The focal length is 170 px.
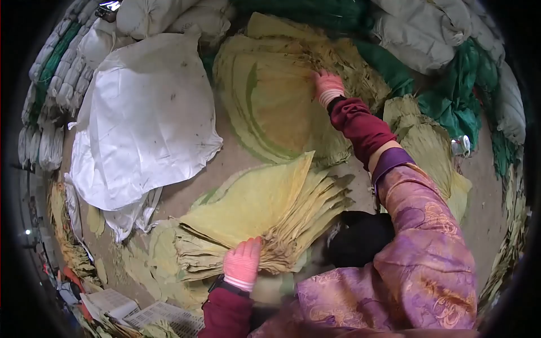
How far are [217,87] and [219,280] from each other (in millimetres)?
691

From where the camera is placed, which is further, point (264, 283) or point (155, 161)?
point (155, 161)

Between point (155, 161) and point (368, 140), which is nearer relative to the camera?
point (368, 140)

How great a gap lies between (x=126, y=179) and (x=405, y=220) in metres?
0.98

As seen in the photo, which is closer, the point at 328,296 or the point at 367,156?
the point at 328,296

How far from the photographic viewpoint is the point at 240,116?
653 mm

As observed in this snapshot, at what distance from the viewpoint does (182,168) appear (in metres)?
0.63

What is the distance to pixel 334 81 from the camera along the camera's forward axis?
0.43 metres

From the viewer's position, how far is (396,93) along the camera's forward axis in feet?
1.80

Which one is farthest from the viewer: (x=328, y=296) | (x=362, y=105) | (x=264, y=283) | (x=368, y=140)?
(x=264, y=283)

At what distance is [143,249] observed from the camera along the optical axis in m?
0.66

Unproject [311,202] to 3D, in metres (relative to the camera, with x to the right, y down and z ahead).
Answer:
(0.098, 0.093, 0.435)

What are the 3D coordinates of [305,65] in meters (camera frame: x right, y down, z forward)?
(0.097, -0.312, 0.460)

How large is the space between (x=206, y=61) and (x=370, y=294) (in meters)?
0.92

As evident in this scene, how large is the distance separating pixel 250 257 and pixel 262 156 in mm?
388

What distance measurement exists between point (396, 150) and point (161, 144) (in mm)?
793

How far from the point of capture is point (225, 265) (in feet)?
1.11

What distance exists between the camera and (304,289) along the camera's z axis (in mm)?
203

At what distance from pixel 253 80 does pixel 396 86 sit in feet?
1.99

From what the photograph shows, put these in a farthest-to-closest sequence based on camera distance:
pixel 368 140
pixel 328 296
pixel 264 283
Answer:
1. pixel 264 283
2. pixel 368 140
3. pixel 328 296

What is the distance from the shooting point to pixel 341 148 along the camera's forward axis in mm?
599

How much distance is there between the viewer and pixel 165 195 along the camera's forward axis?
0.67 m

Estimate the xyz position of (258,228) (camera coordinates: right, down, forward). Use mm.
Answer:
(-41, 166, 445)
